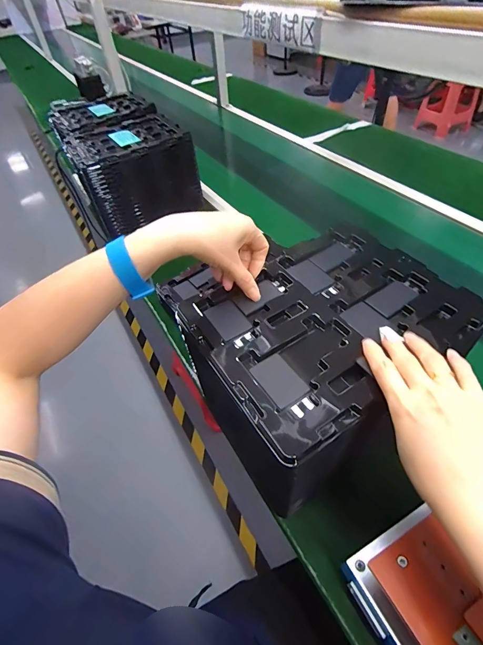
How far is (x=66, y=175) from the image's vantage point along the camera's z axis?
3.981ft

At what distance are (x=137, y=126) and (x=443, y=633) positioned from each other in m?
1.095

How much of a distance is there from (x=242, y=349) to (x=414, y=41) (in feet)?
1.306

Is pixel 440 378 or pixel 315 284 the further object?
pixel 315 284

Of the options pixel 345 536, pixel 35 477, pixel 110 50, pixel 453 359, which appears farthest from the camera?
pixel 110 50

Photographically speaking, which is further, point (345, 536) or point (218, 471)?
point (218, 471)

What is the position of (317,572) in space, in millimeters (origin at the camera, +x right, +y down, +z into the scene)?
(89, 295, 392)

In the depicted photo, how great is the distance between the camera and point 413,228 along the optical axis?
0.850 metres

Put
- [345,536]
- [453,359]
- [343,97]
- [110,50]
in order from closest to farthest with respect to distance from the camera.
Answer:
[453,359], [345,536], [110,50], [343,97]

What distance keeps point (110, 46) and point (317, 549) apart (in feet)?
5.163

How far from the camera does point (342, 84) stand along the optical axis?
90.68 inches

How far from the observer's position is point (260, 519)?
1098 millimetres

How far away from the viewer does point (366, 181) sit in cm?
97.4

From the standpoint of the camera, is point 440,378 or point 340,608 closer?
point 440,378

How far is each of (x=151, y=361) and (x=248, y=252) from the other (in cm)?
125.3

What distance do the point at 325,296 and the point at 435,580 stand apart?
0.929 feet

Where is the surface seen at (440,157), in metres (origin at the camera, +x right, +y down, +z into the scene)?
(0.593, -0.490, 0.986)

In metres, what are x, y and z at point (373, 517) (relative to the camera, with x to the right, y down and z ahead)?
(0.169, 0.249, 0.424)

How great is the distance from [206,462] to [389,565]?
3.316 feet

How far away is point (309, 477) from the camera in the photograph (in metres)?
0.458

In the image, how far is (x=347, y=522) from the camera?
1.403 ft

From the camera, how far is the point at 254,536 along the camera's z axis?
3.478 feet

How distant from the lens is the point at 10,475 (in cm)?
24.8
